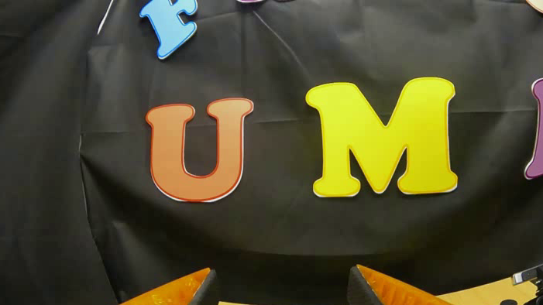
Input: Tell me the distance from the viewpoint to the spot at column 486, row 91.
[A] 35.2 cm
[B] 22.2 cm
[C] 55.6 cm
Output: A
Input: How much distance separates the camera from the spot at column 441, row 132?
[A] 21.8 cm
[B] 118.3 cm
[C] 38.3 cm
[D] 67.3 cm
Output: C
Input: camera to the spot at column 448, row 293 distance pls
[A] 22.4 cm
[B] 105.2 cm
[C] 37.6 cm
[D] 62.9 cm
Output: C
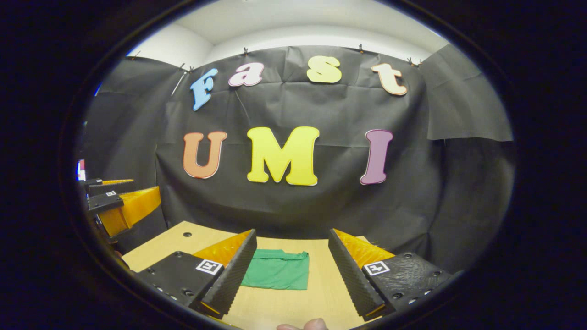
Input: Tell me the distance from the viewpoint to the spot at column 218, row 157.
[A] 121.2 cm
[B] 70.8 cm
Output: B
Input: How much distance separates the camera from the spot at column 260, row 198?
[A] 127.7 cm
[B] 230.7 cm
[C] 70.7 cm
[D] 39.1 cm
Output: C
Input: camera to the spot at column 373, row 69 distance pls
[A] 62.6 cm
[B] 13.3 cm
[C] 136.1 cm
[D] 28.8 cm
Output: A
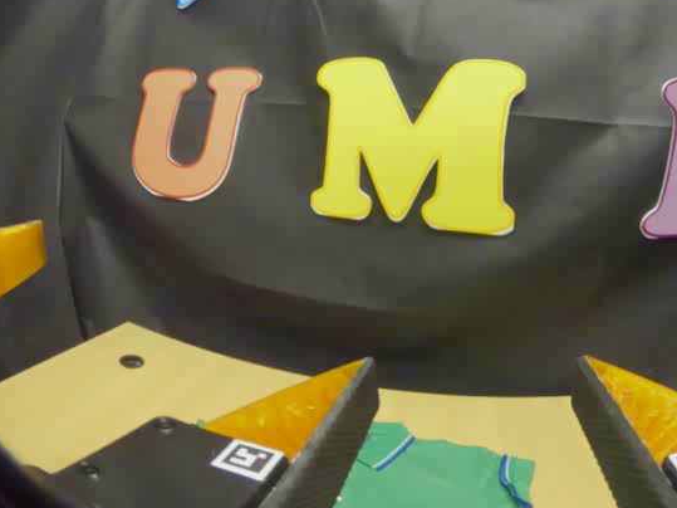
Input: Tell me the distance from the viewpoint to the spot at column 322, row 38.
[A] 121.2 cm
[B] 31.4 cm
[C] 237.9 cm
[D] 61.7 cm
Output: D
Input: How much distance separates the camera from the spot at column 422, row 8?
[A] 112.0 cm
[B] 54.5 cm
[C] 26.5 cm
Output: B
Input: camera to the spot at column 244, row 370 distance pls
[A] 74.2 cm
[B] 257.2 cm
[C] 138.1 cm
Output: A
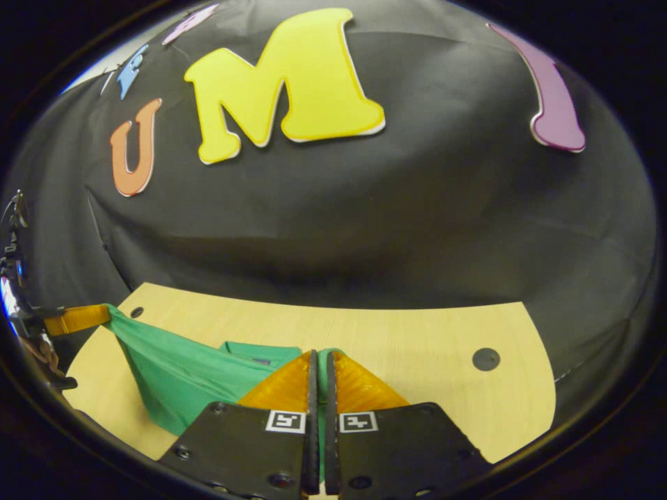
Input: Tell me the distance from the viewpoint to the spot at column 436, row 376.
[A] 15.3 cm
[B] 68.0 cm
[C] 25.2 cm
[D] 41.4 cm
Output: C
Input: How much distance separates the camera from the spot at column 420, row 252?
[A] 132.0 cm
[B] 18.2 cm
[C] 35.2 cm
[D] 68.1 cm
Output: C
Input: camera to the spot at column 383, row 298 distance pls
[A] 14.0 cm
[B] 24.4 cm
[C] 42.4 cm
[D] 8.1 cm
Output: C
